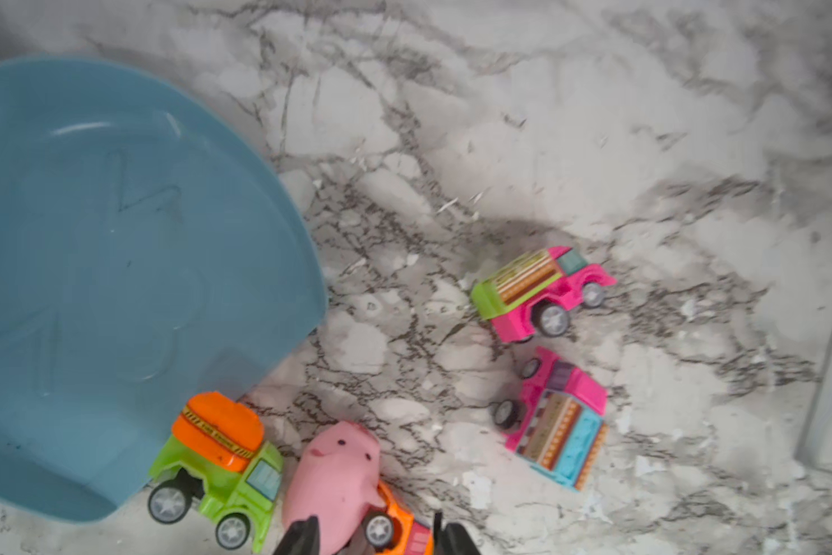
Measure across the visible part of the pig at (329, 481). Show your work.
Actual span ≈ 3.1 cm
Endpoints: (302, 454), (363, 516)
Span in pixels = √((363 - 302)² + (516 - 454)²) = 87 px
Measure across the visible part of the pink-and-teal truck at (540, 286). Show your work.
Actual span ≈ 3.3 cm
Endpoints: (521, 256), (567, 328)
Span in pixels = √((567 - 521)² + (328 - 256)²) = 85 px
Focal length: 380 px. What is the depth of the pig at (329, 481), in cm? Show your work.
Distance = focal length × actual span / span in pixels = 380 × 3.1 / 87 = 13.5 cm
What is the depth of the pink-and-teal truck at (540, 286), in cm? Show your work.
Distance = focal length × actual span / span in pixels = 380 × 3.3 / 85 = 14.8 cm
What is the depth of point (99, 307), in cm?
14.7
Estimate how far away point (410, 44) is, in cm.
18.0
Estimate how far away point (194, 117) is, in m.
0.15
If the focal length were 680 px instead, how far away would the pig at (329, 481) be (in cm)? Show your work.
Distance = focal length × actual span / span in pixels = 680 × 3.1 / 87 = 24.2 cm
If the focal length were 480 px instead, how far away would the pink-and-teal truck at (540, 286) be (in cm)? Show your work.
Distance = focal length × actual span / span in pixels = 480 × 3.3 / 85 = 18.6 cm
